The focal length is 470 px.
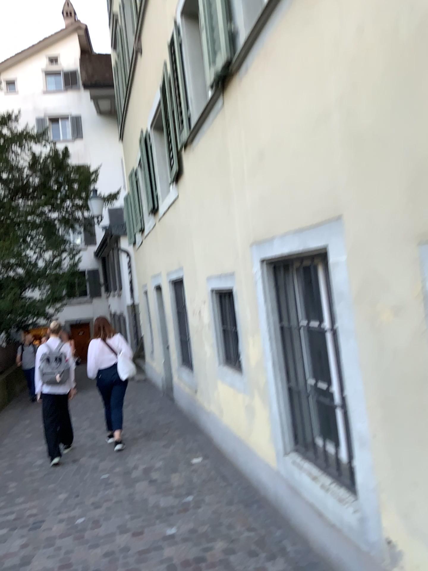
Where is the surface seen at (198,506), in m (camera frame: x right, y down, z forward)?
(-0.11, 1.78, 3.71)

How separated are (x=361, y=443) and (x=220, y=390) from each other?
2730 mm

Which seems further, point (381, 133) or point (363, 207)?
point (363, 207)

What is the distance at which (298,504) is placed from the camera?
3096 mm

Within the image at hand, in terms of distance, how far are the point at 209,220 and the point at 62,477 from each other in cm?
305

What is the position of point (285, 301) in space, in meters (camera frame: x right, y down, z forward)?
(0.51, 0.15, 3.32)

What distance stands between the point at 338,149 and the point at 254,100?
1.16 meters

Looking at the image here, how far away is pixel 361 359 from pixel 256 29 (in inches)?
82.3

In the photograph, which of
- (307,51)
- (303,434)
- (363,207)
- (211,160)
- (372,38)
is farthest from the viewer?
(211,160)

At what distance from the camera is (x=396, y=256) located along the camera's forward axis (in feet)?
5.90

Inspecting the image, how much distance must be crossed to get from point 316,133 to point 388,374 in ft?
3.86

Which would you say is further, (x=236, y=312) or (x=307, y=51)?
(x=236, y=312)

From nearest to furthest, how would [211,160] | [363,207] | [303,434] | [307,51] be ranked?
[363,207] → [307,51] → [303,434] → [211,160]

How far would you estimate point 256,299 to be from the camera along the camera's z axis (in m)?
3.47

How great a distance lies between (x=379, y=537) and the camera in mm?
2180

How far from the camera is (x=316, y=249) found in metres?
2.76

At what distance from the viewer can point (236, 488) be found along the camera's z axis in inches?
156

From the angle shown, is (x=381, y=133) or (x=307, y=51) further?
(x=307, y=51)

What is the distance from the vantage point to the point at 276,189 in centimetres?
288

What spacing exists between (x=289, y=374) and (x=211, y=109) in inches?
91.2

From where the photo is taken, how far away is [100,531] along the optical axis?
352 cm

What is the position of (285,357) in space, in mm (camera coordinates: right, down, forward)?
(508, 545, 3324)

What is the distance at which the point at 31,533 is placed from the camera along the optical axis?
12.0 feet
